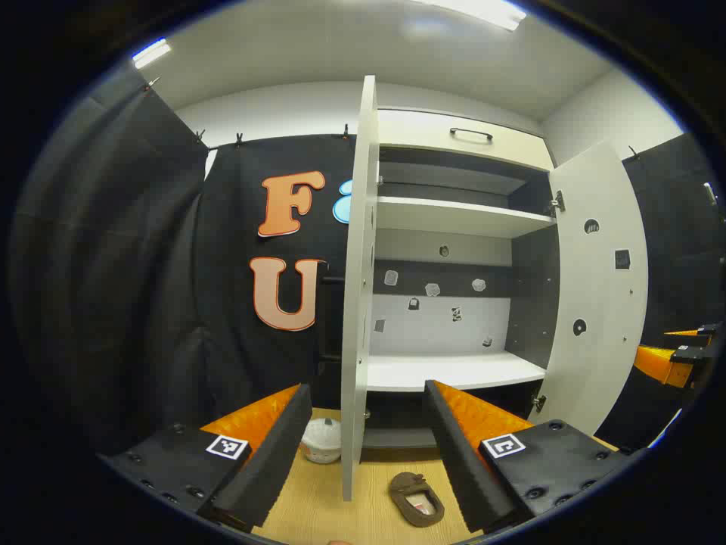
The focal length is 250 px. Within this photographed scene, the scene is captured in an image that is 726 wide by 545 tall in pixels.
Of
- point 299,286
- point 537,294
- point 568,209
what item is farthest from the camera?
point 299,286

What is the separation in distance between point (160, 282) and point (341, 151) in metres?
0.972

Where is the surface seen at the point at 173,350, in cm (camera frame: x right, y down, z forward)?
(-71.5, 32.6, 65.8)

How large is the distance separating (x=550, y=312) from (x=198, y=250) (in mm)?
1235

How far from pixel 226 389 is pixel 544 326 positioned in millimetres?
1190

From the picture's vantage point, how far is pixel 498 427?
75mm

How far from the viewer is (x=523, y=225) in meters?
0.554

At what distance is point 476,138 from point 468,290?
0.521 metres

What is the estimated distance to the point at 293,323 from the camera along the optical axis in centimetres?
91.2

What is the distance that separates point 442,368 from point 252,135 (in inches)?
56.49

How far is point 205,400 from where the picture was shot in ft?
2.337

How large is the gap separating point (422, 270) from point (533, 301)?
366 millimetres

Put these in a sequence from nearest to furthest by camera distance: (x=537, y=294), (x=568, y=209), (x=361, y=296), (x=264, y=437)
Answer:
1. (x=264, y=437)
2. (x=361, y=296)
3. (x=568, y=209)
4. (x=537, y=294)

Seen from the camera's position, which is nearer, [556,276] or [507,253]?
[556,276]

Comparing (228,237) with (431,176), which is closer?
(431,176)

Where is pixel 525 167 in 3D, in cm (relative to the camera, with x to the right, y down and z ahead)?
(44.4, -33.0, 49.6)

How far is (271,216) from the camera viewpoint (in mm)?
933

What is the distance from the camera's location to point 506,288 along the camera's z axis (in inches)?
28.50

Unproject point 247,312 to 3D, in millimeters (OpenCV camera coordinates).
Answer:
(-478, 185, 910)

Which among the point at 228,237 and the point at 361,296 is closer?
the point at 361,296

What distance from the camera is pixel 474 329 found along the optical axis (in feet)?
2.356

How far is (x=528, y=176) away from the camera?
0.543 metres

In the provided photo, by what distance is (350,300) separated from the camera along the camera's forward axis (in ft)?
0.722
